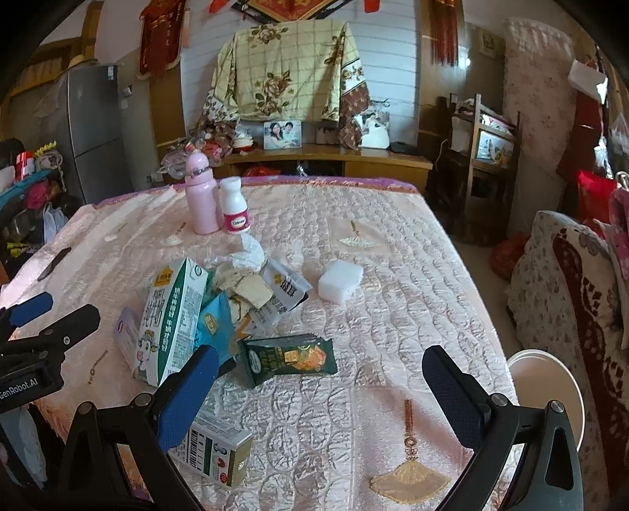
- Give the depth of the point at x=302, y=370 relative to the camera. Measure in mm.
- Roughly 220 mm.
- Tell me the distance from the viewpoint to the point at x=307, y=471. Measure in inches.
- I'd estimate 6.1 in.
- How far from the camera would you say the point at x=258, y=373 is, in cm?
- About 21.7 cm.
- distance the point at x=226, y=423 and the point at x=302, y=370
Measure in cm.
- Somewhere around 8.9 cm.
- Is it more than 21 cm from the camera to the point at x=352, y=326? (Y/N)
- Y.
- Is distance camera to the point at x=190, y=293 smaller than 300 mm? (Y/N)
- Y.
